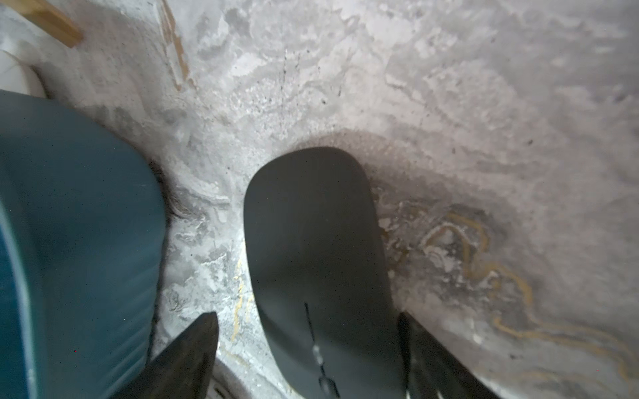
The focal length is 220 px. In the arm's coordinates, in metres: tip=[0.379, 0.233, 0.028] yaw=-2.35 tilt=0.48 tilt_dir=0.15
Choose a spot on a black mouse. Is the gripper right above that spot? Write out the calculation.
Black mouse: at (320, 284)
Spot straight below the gripper: (309, 324)
Error right in the image ≈ 0.007 m
Error up in the image ≈ 0.021 m
Image right, in the arm's axes = (cos(yaw), sin(yaw)) = (cos(-2.35), sin(-2.35)) = (-0.703, -0.711)
Image up, in the arm's axes = (-sin(yaw), cos(yaw)) = (0.711, -0.703)
Move = error right · image right + error up · image up = 0.007 · (-0.703, -0.711) + 0.021 · (0.711, -0.703) = (0.010, -0.020) m
Goal = tip + move = (0.379, 0.233) + (0.010, -0.020) = (0.389, 0.213) m
Length of the move = √(0.010² + (-0.020)²) = 0.022 m
Lined up (within 0.02 m)? 0.022 ≥ 0.02, so no
